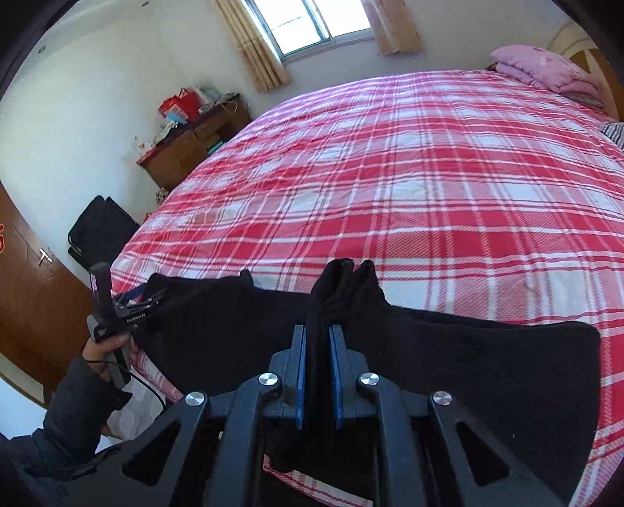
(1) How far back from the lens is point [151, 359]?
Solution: Point [151, 359] has a depth from the camera of 286 millimetres.
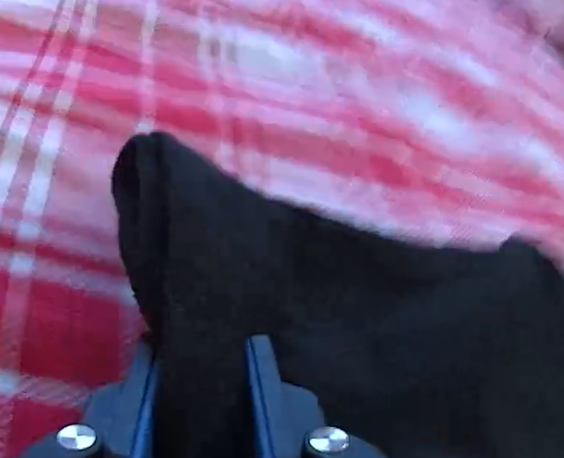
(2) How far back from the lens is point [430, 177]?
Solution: Point [430, 177] has a depth from the camera of 304 millimetres.
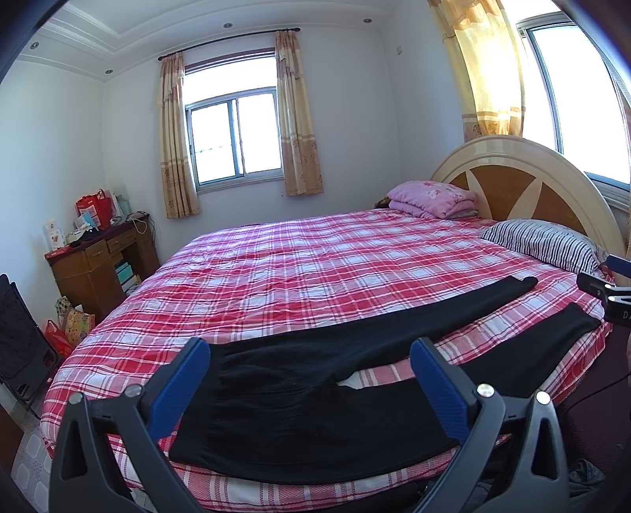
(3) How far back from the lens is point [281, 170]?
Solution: Point [281, 170] has a depth from the camera of 2339 millimetres.
